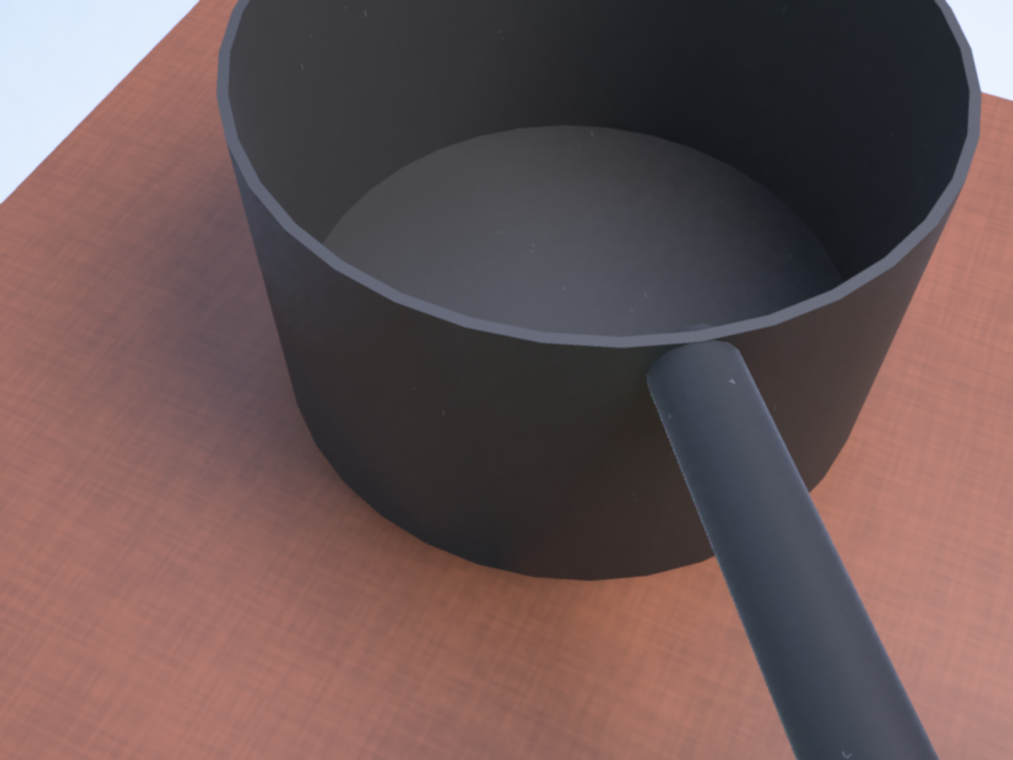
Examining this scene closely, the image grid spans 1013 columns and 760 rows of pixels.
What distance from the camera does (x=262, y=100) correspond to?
365mm

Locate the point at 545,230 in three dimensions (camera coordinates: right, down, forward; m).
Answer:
(0.014, -0.053, 0.445)

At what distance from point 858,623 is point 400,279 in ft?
0.80

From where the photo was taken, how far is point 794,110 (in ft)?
1.40

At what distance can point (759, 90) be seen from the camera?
43.3 cm

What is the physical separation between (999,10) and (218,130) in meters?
1.61

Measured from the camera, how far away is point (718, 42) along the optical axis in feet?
1.41

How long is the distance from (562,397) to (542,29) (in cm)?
19.8

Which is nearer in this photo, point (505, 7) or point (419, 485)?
point (419, 485)

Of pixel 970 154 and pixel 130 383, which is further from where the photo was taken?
pixel 130 383

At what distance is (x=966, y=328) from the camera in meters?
0.42

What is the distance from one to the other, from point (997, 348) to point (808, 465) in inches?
4.15

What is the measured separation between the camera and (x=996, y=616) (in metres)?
0.36

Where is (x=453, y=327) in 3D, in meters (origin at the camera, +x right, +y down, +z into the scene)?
(-0.012, -0.012, 0.278)

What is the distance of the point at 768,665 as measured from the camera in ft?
0.73

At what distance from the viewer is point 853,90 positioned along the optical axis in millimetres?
396

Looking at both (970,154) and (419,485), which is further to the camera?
(419,485)
